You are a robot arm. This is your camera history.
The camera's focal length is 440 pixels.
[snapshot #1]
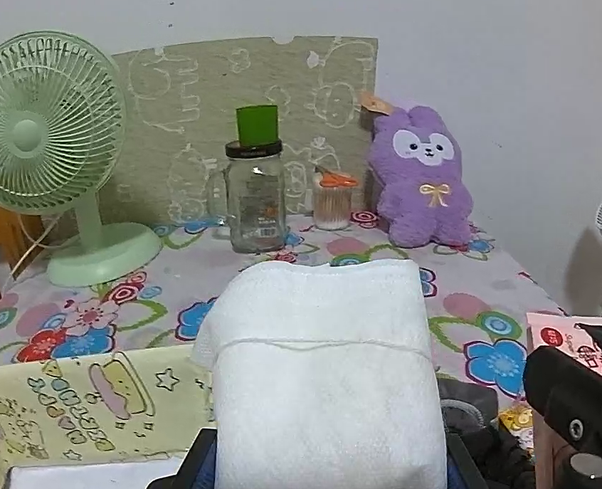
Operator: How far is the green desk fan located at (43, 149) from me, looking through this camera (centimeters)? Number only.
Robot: 40
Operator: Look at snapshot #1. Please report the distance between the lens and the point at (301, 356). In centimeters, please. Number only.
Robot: 12
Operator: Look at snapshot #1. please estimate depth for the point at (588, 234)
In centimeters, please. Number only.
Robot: 77
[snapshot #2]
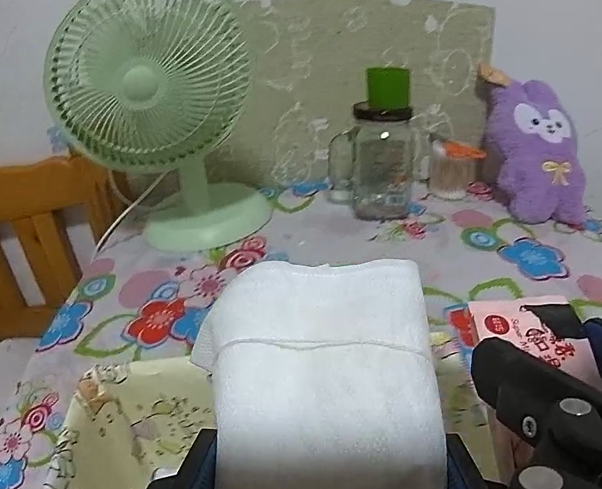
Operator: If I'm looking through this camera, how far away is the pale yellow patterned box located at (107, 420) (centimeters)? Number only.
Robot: 20
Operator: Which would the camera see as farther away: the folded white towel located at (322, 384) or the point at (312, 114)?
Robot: point at (312, 114)
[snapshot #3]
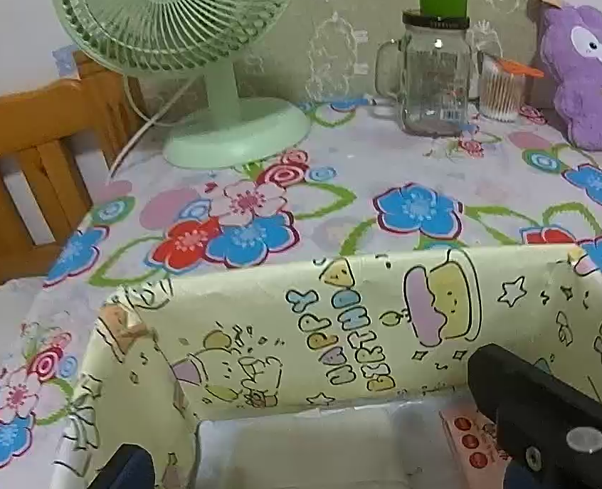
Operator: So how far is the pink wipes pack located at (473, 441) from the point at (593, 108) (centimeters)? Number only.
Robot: 46
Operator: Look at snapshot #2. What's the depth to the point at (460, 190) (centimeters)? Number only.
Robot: 59
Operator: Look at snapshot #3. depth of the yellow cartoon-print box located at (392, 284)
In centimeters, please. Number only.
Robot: 16
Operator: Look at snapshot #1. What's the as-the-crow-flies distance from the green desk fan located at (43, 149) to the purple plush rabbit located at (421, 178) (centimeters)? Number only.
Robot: 46
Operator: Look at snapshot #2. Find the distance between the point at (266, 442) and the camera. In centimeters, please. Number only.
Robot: 10
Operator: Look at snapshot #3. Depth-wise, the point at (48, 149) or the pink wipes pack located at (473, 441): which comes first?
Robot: pink wipes pack located at (473, 441)
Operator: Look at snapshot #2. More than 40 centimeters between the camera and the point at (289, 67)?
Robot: yes
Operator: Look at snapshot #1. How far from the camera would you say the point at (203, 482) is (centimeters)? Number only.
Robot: 9
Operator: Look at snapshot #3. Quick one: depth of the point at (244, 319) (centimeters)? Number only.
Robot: 16
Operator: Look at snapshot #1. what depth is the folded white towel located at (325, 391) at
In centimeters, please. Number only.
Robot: 11
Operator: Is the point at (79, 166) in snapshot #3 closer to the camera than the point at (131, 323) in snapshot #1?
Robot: no
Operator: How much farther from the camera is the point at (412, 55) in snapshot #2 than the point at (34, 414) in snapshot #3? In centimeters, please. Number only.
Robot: 35
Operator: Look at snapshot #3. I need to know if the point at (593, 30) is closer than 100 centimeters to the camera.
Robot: yes
